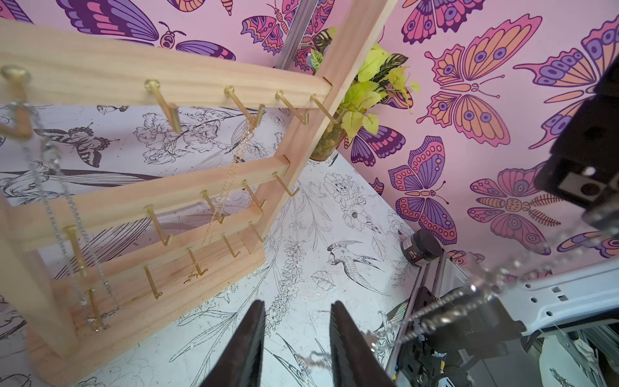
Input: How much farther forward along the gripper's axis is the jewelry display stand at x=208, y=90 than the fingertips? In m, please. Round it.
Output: 0.07 m
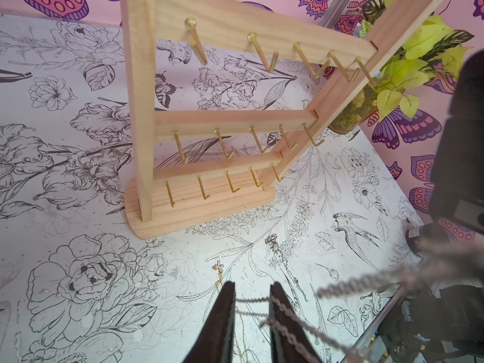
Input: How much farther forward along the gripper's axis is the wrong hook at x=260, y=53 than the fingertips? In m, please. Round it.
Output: 0.09 m
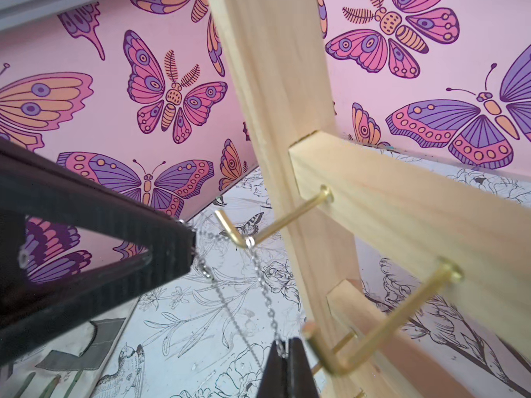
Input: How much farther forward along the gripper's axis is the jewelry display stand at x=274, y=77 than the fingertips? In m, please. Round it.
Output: 0.03 m
